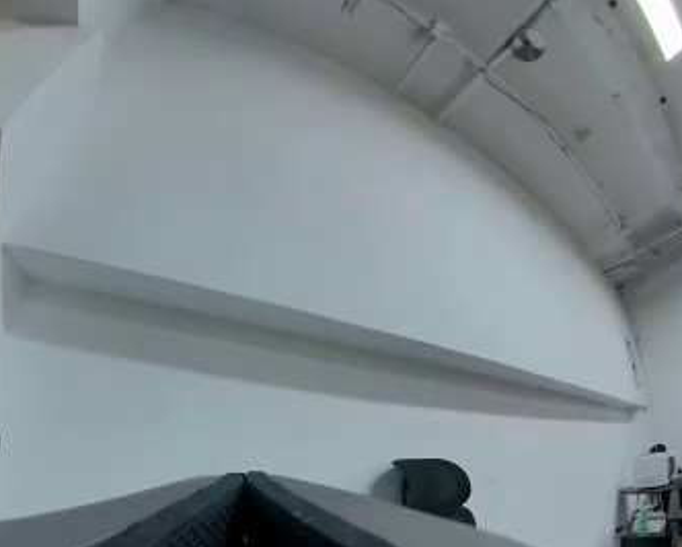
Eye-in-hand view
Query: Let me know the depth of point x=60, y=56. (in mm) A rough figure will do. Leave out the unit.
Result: 483
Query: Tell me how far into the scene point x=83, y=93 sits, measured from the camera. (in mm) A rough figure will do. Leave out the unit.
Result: 646
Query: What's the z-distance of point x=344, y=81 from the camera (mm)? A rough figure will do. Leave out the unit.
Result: 1582
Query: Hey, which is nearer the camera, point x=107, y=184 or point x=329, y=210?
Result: point x=107, y=184
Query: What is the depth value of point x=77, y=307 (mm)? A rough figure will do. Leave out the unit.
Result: 547
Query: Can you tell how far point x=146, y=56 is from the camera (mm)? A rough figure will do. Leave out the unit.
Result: 895
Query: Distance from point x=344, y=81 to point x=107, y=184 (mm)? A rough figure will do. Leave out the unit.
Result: 1395
